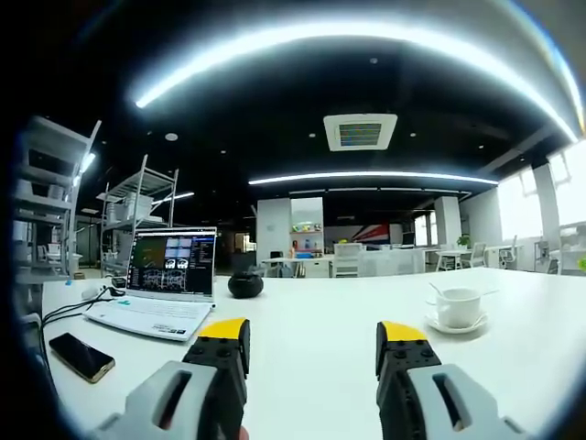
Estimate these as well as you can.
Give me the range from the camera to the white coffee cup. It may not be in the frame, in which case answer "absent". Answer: 0.8 feet.
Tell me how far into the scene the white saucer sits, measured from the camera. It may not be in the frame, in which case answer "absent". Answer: 0.8 feet.
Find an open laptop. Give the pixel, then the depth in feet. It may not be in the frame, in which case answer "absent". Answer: (163, 284), 1.5 feet
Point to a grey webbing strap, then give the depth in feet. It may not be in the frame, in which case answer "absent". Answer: absent
